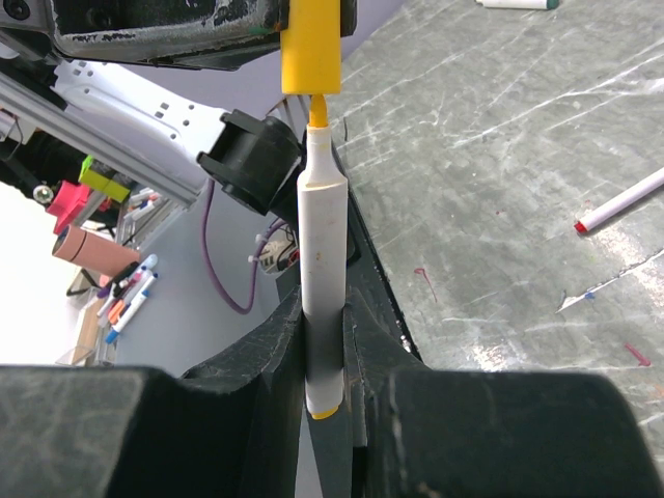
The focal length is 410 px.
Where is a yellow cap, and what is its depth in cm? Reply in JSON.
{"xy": [311, 47], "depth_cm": 8.0}
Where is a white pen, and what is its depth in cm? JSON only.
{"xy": [321, 239], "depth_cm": 10.8}
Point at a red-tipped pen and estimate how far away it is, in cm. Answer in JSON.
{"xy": [623, 202], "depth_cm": 27.7}
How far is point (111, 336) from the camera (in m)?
0.712
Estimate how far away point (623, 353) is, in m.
0.248
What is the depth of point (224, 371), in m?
0.073
